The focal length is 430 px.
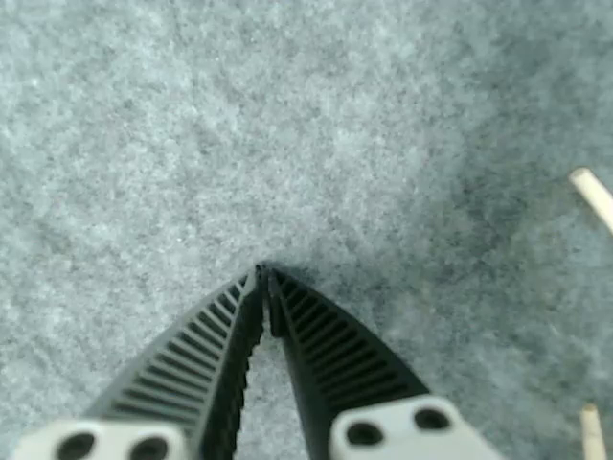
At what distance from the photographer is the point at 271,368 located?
14.5 centimetres

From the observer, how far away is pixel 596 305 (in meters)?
0.14

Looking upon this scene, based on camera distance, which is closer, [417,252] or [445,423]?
[445,423]

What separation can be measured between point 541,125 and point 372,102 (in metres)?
0.05

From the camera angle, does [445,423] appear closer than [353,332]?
Yes

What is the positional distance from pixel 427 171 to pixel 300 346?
2.50 inches

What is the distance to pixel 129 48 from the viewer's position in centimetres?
12.1

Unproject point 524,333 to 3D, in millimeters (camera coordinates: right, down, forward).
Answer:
(71, 33, 141)

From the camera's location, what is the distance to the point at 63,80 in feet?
0.40

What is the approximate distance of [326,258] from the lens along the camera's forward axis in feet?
0.45

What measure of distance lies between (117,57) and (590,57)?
0.13 m

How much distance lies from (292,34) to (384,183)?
4.9cm

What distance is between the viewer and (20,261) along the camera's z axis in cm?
13.5

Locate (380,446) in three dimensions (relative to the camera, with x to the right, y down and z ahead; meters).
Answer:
(0.014, 0.039, 0.079)

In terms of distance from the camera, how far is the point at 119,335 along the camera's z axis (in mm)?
141

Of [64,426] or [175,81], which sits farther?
[175,81]

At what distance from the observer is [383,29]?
0.12 meters

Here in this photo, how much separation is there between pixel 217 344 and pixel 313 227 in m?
0.04

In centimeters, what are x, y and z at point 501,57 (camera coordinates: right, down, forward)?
(5.5, -4.9, 12.2)

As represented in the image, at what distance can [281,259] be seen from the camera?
136mm

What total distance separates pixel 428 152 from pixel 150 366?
0.311 feet
